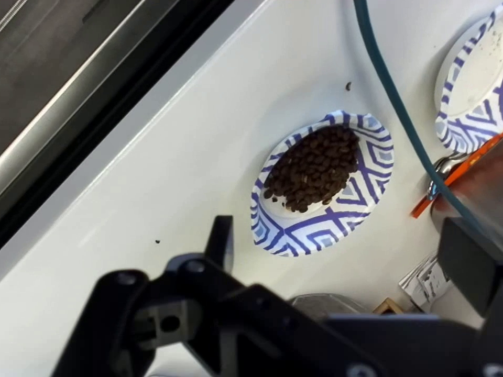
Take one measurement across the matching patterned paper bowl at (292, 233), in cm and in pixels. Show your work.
True size ~ 14.5 cm
Edges: (258, 245), (380, 123)
Apparent size = sqrt((380 - 258)**2 + (245 - 123)**2) = 173 px
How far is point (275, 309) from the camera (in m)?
0.09
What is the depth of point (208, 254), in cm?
12.7
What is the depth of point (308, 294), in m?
0.49
